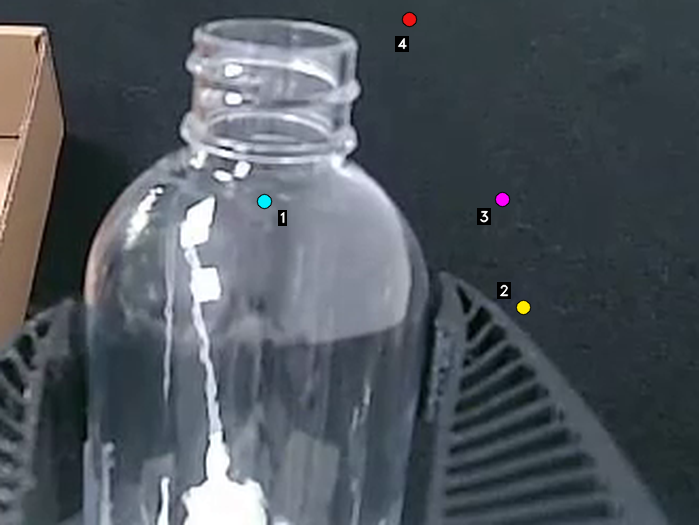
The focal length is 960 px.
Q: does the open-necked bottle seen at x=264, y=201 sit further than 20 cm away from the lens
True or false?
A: false
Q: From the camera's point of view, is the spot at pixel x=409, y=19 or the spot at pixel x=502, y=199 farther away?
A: the spot at pixel x=409, y=19
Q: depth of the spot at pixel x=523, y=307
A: 32.3 cm
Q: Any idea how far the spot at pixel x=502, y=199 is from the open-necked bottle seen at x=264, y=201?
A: 24.3 cm
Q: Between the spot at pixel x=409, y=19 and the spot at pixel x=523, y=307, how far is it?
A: 15.2 cm
